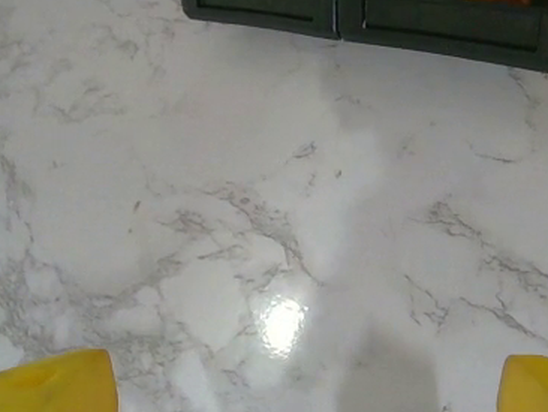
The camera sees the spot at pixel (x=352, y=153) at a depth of 31.7cm.
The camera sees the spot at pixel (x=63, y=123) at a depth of 44.0cm.
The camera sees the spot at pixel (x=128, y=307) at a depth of 34.9cm.
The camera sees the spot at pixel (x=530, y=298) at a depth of 25.0cm.
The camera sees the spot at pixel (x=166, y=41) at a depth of 42.3cm.
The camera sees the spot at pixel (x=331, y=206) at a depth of 31.1cm.
